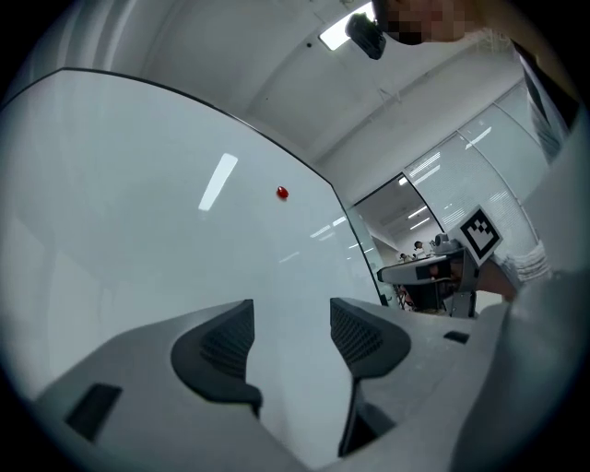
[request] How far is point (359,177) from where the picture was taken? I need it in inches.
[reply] approximately 87.6 inches
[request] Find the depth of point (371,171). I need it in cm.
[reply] approximately 207.9 centimeters
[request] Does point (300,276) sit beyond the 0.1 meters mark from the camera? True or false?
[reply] true
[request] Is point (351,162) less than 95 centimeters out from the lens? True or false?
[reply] false
